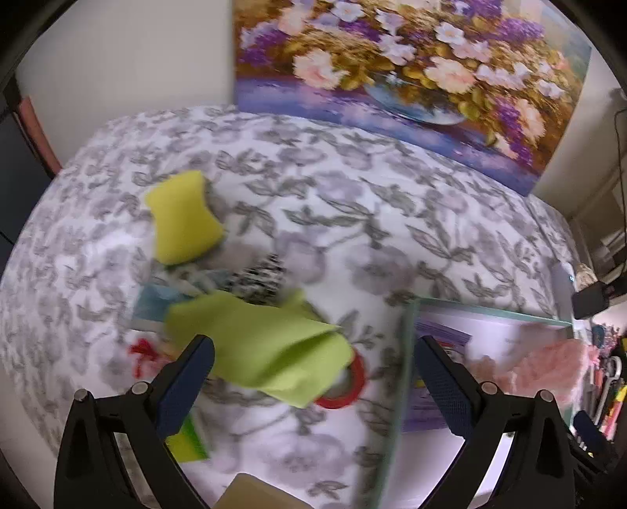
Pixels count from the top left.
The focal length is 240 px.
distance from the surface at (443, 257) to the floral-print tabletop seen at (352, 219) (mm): 115
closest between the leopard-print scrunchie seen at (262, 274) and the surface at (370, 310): leopard-print scrunchie seen at (262, 274)
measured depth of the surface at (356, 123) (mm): 348
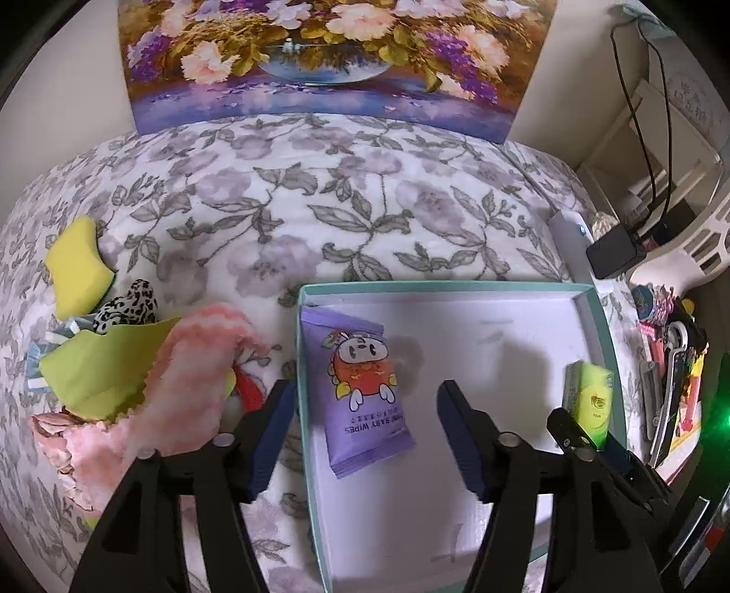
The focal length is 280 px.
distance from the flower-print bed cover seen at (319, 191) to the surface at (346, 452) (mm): 225
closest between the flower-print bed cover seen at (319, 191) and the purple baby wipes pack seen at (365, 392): purple baby wipes pack
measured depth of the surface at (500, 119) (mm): 305
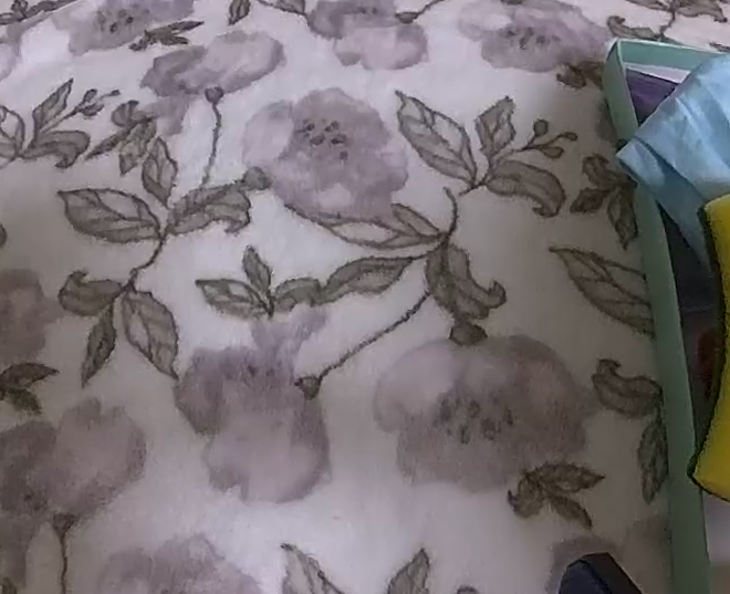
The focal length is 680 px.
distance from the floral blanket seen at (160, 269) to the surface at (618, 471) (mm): 189
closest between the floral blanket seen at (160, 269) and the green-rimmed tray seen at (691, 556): green-rimmed tray
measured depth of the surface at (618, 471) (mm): 221
